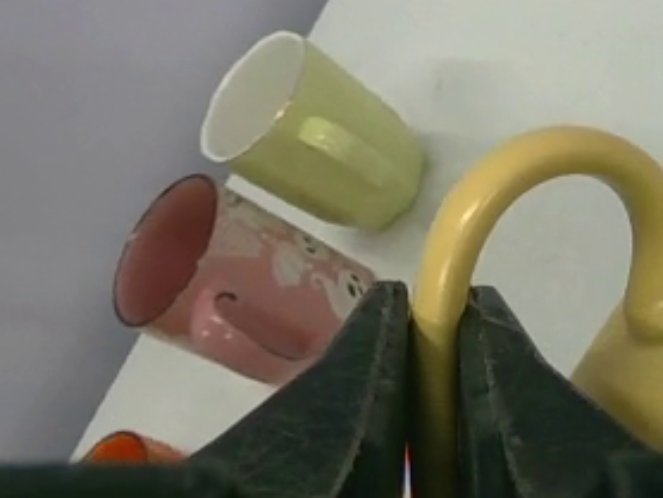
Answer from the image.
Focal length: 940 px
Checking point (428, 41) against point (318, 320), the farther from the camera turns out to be point (428, 41).
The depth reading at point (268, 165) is 50.2 centimetres.
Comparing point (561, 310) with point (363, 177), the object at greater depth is point (363, 177).
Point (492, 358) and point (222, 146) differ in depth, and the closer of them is point (492, 358).
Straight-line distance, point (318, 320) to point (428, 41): 22.2 centimetres.
